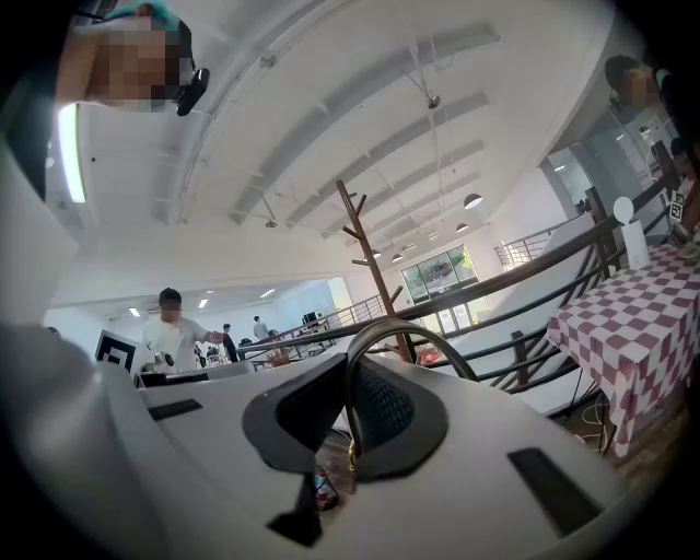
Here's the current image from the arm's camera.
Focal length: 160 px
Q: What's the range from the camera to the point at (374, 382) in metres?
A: around 0.08 metres
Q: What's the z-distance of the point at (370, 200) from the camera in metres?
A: around 4.49 metres
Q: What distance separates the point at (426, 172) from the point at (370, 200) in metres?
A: around 1.69 metres
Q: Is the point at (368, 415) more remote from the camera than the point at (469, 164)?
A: no
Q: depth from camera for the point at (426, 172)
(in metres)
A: around 3.66 metres
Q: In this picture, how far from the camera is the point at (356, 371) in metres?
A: around 0.10 metres
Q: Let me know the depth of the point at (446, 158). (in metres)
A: around 3.19 metres
